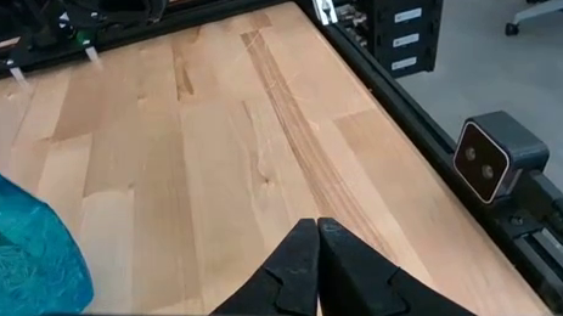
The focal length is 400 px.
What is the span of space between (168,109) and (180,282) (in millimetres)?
219

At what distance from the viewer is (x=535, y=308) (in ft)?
0.727

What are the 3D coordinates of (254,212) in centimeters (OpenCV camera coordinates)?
(-2.1, 4.2, 30.1)

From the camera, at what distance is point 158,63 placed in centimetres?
51.1

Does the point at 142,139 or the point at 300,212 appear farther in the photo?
the point at 142,139

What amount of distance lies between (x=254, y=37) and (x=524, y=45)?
1.830m

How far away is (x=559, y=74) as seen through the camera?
66.03 inches

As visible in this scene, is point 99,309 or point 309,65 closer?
point 99,309

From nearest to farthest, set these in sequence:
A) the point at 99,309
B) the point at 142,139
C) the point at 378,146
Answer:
the point at 99,309 < the point at 378,146 < the point at 142,139

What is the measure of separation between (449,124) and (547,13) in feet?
3.516

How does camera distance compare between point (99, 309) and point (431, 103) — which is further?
point (431, 103)

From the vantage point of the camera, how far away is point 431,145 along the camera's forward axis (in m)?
0.322

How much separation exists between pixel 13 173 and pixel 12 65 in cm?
22.5

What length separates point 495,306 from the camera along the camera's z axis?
0.224m

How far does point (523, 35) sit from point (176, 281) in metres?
2.194

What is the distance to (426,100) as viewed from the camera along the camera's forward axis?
1680mm

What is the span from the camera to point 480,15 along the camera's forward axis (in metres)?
2.172

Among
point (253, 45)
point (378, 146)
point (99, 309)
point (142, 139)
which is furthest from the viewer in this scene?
point (253, 45)

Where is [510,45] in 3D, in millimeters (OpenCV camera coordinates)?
(1077, -530, 1899)

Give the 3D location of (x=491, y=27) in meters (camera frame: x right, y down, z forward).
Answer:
(1.071, -0.665, 2.052)

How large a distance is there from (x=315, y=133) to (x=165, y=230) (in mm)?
155

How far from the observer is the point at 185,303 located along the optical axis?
0.251 meters

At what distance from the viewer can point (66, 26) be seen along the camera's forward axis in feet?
1.796
